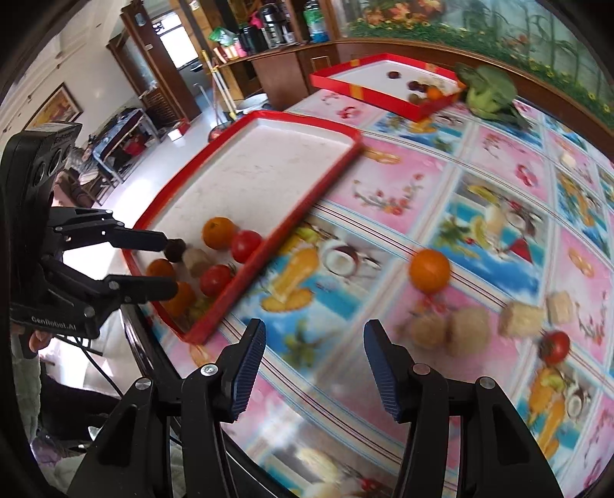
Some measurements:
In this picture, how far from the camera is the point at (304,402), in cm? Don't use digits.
Fifteen centimetres
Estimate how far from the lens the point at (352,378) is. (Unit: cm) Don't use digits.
Sixteen centimetres
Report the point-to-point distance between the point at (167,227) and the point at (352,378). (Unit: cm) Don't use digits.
Twenty-nine centimetres
